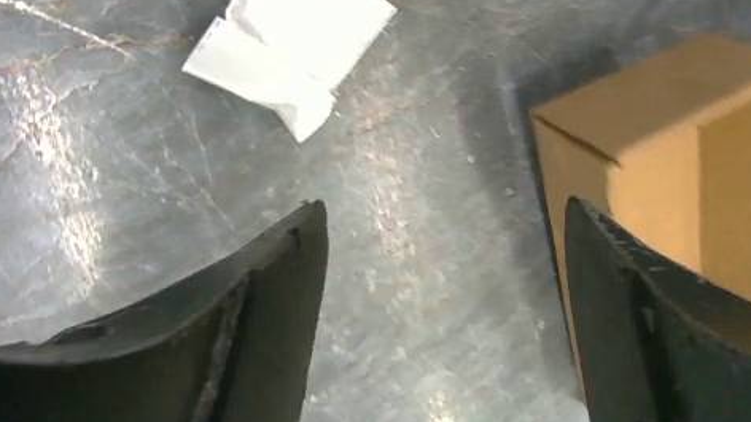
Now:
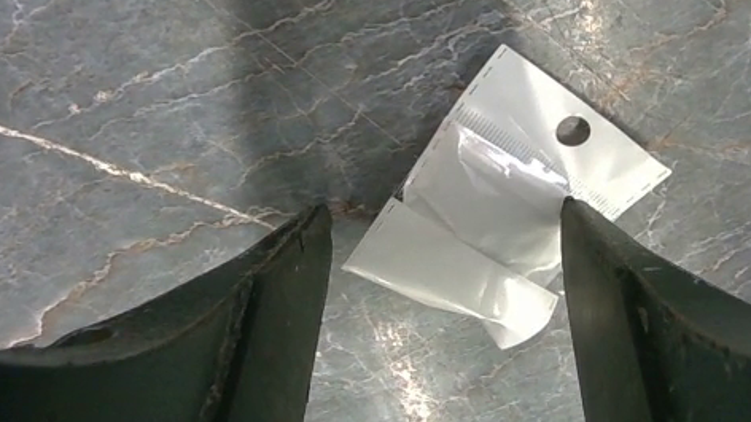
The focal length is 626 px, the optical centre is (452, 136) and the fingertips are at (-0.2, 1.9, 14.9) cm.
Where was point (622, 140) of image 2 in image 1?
out of view
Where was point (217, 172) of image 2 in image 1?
[85, 5]
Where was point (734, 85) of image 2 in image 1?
out of view
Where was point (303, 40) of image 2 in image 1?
out of view
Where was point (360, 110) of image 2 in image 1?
out of view
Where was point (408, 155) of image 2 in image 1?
out of view
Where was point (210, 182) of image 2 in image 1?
[79, 12]
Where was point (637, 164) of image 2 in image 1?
[376, 5]
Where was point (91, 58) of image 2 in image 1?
out of view
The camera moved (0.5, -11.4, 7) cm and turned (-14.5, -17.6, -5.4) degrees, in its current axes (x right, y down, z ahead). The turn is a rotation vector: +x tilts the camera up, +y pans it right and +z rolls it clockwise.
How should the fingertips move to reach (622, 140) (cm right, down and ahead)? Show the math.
Same point in image 1: out of view, so can't triangulate
Estimated depth ≈ 14.9 cm
Right of the camera = (x - centre x) · depth / focal length = (622 - 452) · 14.9 / 626 = 4.0 cm
Down from the camera = (y - centre y) · depth / focal length = (140 - 136) · 14.9 / 626 = 0.1 cm
Offset = (right, down, depth) - fingertips = (4.0, 0.1, 14.9) - (-0.2, 1.9, 14.9) = (4.2, -1.8, 0.0) cm
If I closed now, would that point be between the fingertips? maybe
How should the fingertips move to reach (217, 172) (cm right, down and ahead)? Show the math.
Same point in image 1: (85, 5)
Lens distortion: small
Without the rotation = (85, 5) rotated by (14.5, 17.6, 5.4) degrees = (310, -172)
Parallax in y = -172 - 172 = -344 px
Pixels from centre = -172 - 136 = -308 px
Depth = (focal length · move down - pixels from centre · move ahead) / parallax = (626 · (-11.4) - (-308) · 7) / (-344) = (-7136.4 - (-2156)) / (-344) = -4980.4 / (-344) = 14.5 cm
Right of the camera = (x - centre x) · depth / focal length = (217 - 452) · 14.5 / 626 = -5.4 cm
Down from the camera = (y - centre y) · depth / focal length = (172 - 136) · 14.5 / 626 = 0.8 cm
Offset = (right, down, depth) - fingertips = (-5.4, 0.8, 14.5) - (-0.2, 1.9, 14.9) = (-5.2, -1.1, -0.4) cm
If I closed now, would that point be between the fingertips? no
